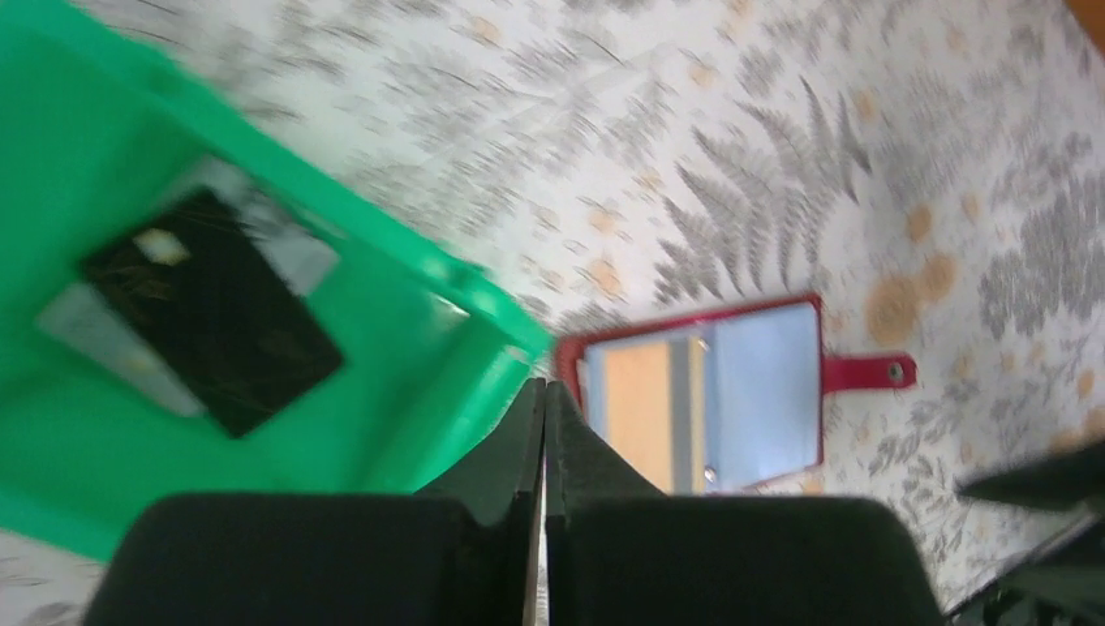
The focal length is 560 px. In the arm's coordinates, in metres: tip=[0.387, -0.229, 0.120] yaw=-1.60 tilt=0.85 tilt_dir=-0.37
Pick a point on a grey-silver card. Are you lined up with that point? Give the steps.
Grey-silver card: pixel (99, 342)
Spot straight below the gripper: (465, 341)
Error right in the image ≈ -0.134 m
Error up in the image ≈ 0.004 m
Image right, in the arm's axes = (cos(yaw), sin(yaw)) = (cos(-1.60), sin(-1.60)) = (-0.029, -1.000)
Image up, in the arm's axes = (-sin(yaw), cos(yaw)) = (1.000, -0.029)
Move = error right · image right + error up · image up = -0.134 · (-0.029, -1.000) + 0.004 · (1.000, -0.029) = (0.008, 0.134) m
Goal = tip + move = (0.387, -0.229) + (0.008, 0.134) = (0.395, -0.095) m
Distance to move = √(0.008² + 0.134²) = 0.134 m
Lined up (within 0.02 m)? 0.134 ≥ 0.02, so no
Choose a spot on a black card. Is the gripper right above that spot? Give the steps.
Black card: pixel (215, 313)
Spot straight below the gripper: (465, 341)
Error right in the image ≈ -0.096 m
Error up in the image ≈ 0.014 m
Image right, in the arm's axes = (cos(yaw), sin(yaw)) = (cos(-1.60), sin(-1.60)) = (-0.029, -1.000)
Image up, in the arm's axes = (-sin(yaw), cos(yaw)) = (1.000, -0.029)
Move = error right · image right + error up · image up = -0.096 · (-0.029, -1.000) + 0.014 · (1.000, -0.029) = (0.017, 0.096) m
Goal = tip + move = (0.387, -0.229) + (0.017, 0.096) = (0.404, -0.133) m
Distance to move = √(0.017² + 0.096²) = 0.097 m
Lined up (within 0.02 m)? 0.097 ≥ 0.02, so no
